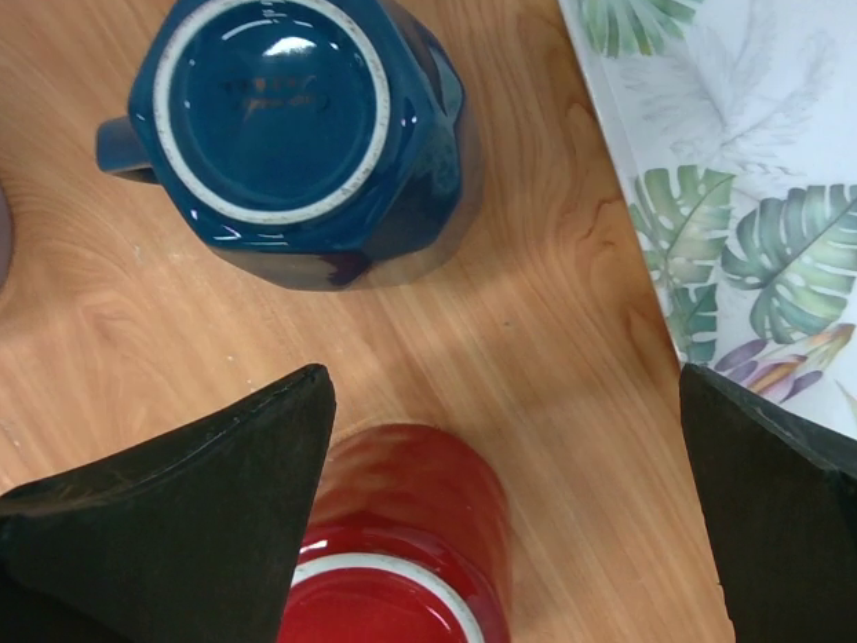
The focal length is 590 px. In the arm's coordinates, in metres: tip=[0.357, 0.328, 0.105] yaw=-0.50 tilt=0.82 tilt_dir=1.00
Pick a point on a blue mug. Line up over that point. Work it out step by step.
Blue mug: pixel (298, 127)
Spot straight below the gripper: (480, 342)
Error right in the picture ~ -0.037 m
Error up in the picture ~ 0.056 m
Picture right, in the arm's axes = (cos(yaw), sin(yaw)) = (cos(-0.50), sin(-0.50)) = (0.878, -0.479)
Picture up, in the arm's axes = (-sin(yaw), cos(yaw)) = (0.479, 0.878)
Move = error right * picture right + error up * picture up = -0.037 * (0.878, -0.479) + 0.056 * (0.479, 0.878) = (-0.006, 0.067) m
Goal = tip + move = (0.357, 0.328) + (-0.006, 0.067) = (0.351, 0.395) m
Distance to move = sqrt((-0.006)**2 + 0.067**2) = 0.067 m
Already lined up (within 0.02 m)? 0.067 >= 0.02, so no
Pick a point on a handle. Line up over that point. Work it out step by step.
Handle: pixel (123, 161)
Spot straight below the gripper: (480, 342)
Error right in the picture ~ -0.102 m
Error up in the picture ~ 0.059 m
Picture right, in the arm's axes = (cos(yaw), sin(yaw)) = (cos(-0.50), sin(-0.50)) = (0.878, -0.479)
Picture up, in the arm's axes = (-sin(yaw), cos(yaw)) = (0.479, 0.878)
Move = error right * picture right + error up * picture up = -0.102 * (0.878, -0.479) + 0.059 * (0.479, 0.878) = (-0.061, 0.101) m
Goal = tip + move = (0.357, 0.328) + (-0.061, 0.101) = (0.296, 0.429) m
Distance to move = sqrt((-0.061)**2 + 0.101**2) = 0.118 m
Already lined up (within 0.02 m)? 0.118 >= 0.02, so no
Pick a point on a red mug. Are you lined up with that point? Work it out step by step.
Red mug: pixel (404, 570)
Spot straight below the gripper: (480, 342)
Error right in the picture ~ -0.021 m
Error up in the picture ~ -0.050 m
Picture right, in the arm's axes = (cos(yaw), sin(yaw)) = (cos(-0.50), sin(-0.50)) = (0.878, -0.479)
Picture up, in the arm's axes = (-sin(yaw), cos(yaw)) = (0.479, 0.878)
Move = error right * picture right + error up * picture up = -0.021 * (0.878, -0.479) + (-0.050) * (0.479, 0.878) = (-0.042, -0.034) m
Goal = tip + move = (0.357, 0.328) + (-0.042, -0.034) = (0.315, 0.294) m
Distance to move = sqrt((-0.042)**2 + (-0.034)**2) = 0.054 m
Lined up (within 0.02 m)? 0.054 >= 0.02, so no
